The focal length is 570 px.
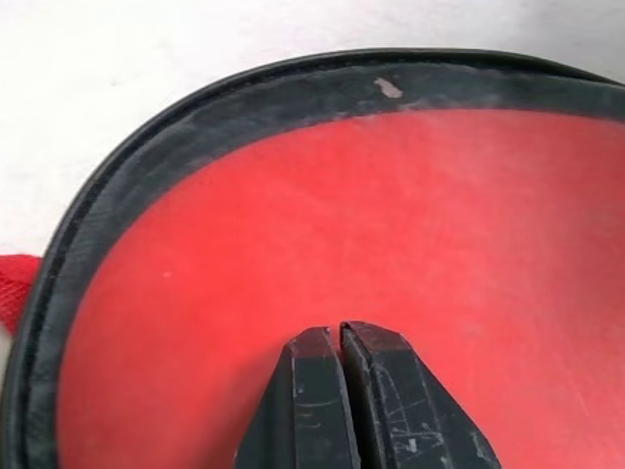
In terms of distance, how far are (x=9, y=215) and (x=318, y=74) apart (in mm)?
82

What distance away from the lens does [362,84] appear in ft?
0.486

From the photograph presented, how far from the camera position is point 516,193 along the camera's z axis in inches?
5.24

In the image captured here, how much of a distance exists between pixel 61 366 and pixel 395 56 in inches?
4.37

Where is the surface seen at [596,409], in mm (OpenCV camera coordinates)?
(51, 31, 102)

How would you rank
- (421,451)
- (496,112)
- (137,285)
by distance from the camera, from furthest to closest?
(496,112), (137,285), (421,451)

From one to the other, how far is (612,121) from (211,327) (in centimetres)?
11.6

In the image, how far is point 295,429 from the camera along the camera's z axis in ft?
0.214

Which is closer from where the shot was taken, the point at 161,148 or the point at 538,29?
the point at 161,148

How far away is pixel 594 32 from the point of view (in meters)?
0.190

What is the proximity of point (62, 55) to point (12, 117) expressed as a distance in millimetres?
30

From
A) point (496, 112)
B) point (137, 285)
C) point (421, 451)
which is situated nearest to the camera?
point (421, 451)

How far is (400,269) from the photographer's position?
116 millimetres

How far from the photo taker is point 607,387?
105mm

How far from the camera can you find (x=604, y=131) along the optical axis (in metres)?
0.148

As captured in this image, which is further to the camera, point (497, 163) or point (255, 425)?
point (497, 163)

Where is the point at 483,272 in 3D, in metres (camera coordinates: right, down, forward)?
(0.035, 0.008, 0.118)

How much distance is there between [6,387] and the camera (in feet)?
0.288

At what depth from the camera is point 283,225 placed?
0.120 metres

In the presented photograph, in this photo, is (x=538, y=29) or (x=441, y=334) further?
(x=538, y=29)

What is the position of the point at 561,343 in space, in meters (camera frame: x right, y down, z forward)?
(0.047, 0.021, 0.110)

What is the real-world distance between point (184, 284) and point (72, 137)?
0.218 feet
